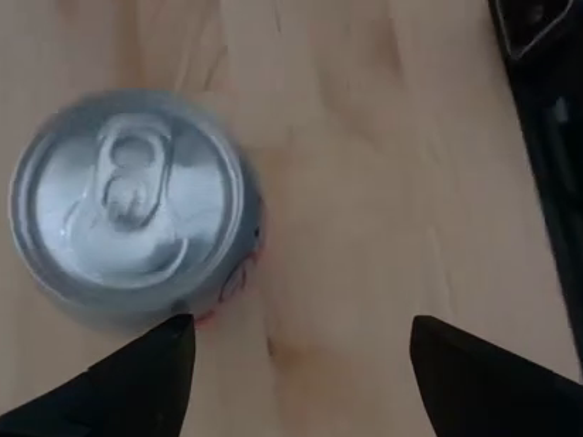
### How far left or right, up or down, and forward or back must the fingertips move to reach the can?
Left by 4.0 centimetres / up by 3.1 centimetres / forward by 1.0 centimetres

